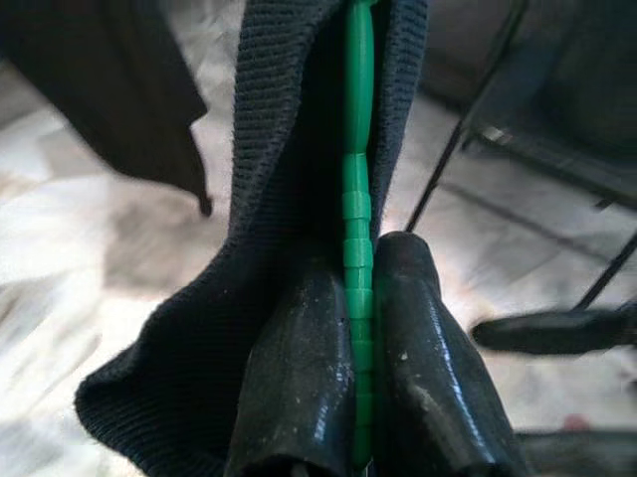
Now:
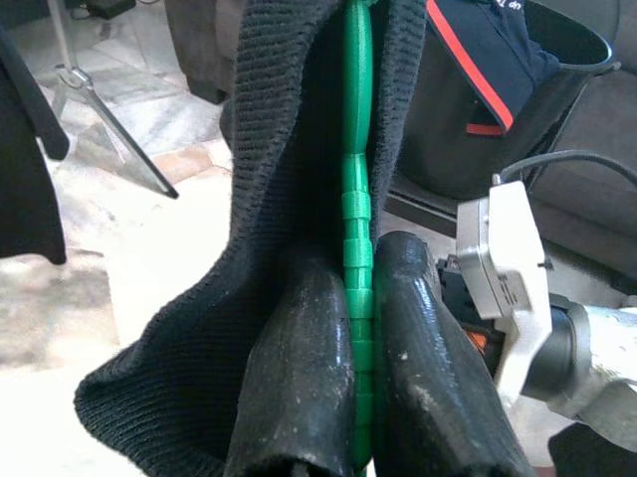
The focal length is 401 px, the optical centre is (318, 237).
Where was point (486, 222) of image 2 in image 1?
out of view
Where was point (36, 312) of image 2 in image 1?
[172, 244]
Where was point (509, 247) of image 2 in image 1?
out of view
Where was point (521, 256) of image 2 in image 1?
out of view
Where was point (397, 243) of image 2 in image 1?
on the gripper
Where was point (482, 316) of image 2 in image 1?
out of view
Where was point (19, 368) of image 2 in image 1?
[157, 290]
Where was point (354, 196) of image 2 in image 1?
moved
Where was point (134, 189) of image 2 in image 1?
hidden
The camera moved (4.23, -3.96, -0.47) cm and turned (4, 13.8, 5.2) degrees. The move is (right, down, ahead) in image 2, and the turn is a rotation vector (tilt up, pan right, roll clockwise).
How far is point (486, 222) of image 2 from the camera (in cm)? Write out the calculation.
Same point in image 1: out of view, so can't triangulate
Estimated depth ≈ 15.5 cm
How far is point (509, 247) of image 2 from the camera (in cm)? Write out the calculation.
Same point in image 1: out of view, so can't triangulate
Estimated depth ≈ 14.7 cm
